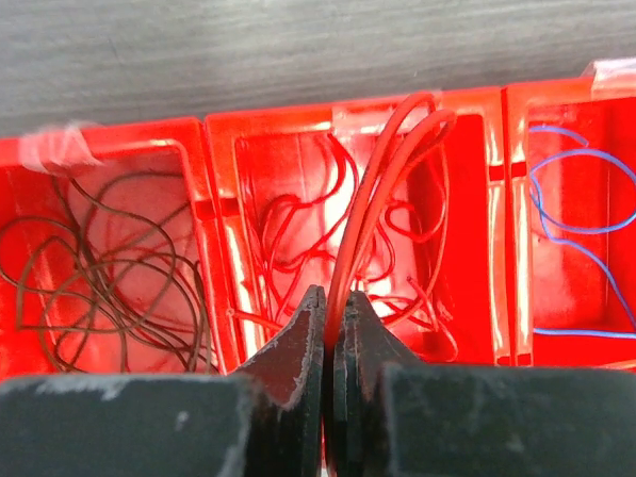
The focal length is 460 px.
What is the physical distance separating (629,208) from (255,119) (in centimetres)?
22.7

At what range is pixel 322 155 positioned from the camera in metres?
0.257

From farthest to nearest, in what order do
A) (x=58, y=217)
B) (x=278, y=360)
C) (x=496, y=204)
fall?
(x=58, y=217)
(x=496, y=204)
(x=278, y=360)

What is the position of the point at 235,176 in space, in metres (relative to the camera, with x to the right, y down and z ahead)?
(-0.031, -0.024, 0.179)

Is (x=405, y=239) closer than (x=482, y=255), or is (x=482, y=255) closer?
(x=482, y=255)

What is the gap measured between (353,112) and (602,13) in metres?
0.192

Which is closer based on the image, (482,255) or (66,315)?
(482,255)

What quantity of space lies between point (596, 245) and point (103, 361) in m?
0.308

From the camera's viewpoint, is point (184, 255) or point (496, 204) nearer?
point (496, 204)

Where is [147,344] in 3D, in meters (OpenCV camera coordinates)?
(-0.097, 0.060, 0.268)

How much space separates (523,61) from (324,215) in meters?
0.147

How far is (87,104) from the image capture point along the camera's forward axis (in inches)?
9.54

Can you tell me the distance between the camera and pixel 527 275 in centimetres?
19.9

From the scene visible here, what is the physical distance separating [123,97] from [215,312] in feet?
0.426

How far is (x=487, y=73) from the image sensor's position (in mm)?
259

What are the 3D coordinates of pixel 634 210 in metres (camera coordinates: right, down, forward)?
(0.186, -0.017, 0.258)

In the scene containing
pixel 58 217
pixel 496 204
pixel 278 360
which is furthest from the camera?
pixel 58 217

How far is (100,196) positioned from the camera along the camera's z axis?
249mm

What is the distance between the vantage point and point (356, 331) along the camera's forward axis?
0.335 ft

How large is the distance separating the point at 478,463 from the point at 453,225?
0.208 meters

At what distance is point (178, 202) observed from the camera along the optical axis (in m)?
0.255

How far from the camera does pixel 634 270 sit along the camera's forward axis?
26.6cm

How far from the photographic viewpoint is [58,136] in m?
0.170
